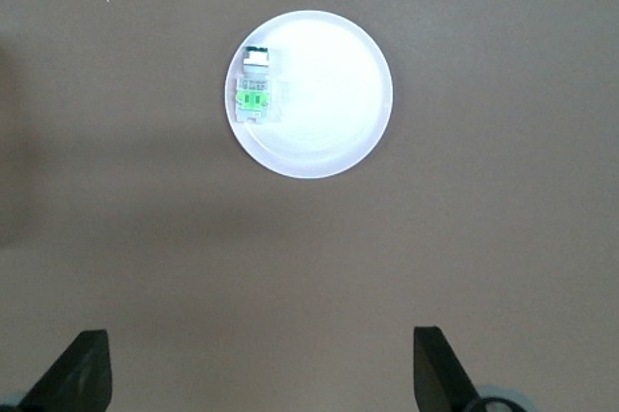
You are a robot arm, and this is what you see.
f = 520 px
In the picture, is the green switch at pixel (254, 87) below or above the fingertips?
above
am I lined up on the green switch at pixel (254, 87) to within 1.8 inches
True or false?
false
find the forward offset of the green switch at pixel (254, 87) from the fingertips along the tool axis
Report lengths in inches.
16.0
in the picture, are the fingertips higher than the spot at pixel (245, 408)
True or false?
true
